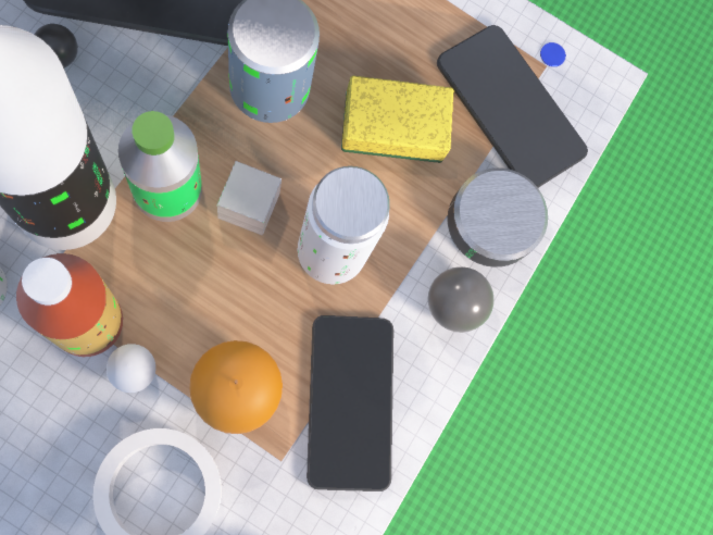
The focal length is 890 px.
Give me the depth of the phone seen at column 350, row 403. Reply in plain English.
Looks like 0.754 metres.
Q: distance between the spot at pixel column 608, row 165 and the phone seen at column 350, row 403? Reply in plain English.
I'd say 0.924 metres.
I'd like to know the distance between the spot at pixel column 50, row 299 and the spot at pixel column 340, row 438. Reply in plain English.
Approximately 0.277 metres.
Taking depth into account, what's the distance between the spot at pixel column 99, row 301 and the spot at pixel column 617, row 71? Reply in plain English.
0.543 metres
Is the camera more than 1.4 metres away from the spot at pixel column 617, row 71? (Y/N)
N
